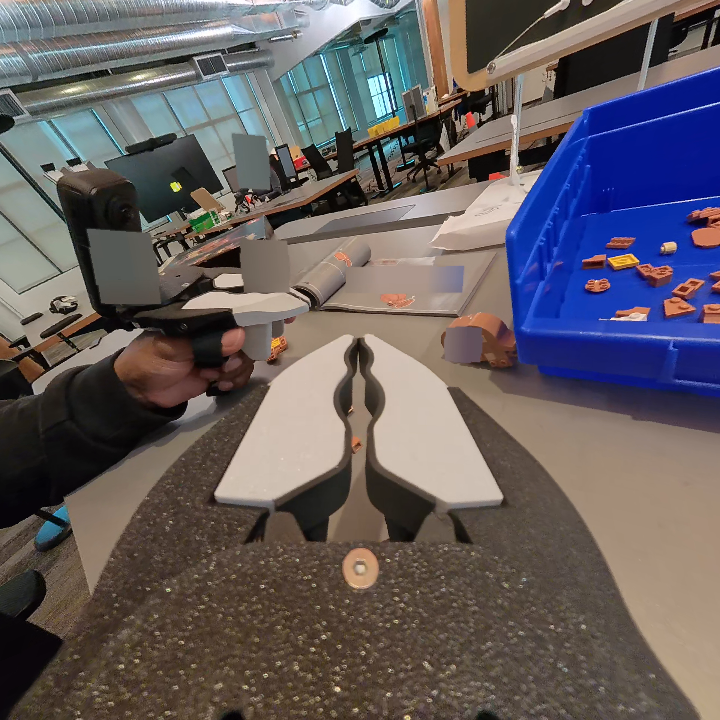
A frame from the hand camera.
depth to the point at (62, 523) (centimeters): 147.3
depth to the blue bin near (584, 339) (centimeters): 15.3
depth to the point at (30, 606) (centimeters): 29.8
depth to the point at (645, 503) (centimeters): 13.5
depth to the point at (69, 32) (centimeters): 336.2
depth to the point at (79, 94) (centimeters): 451.8
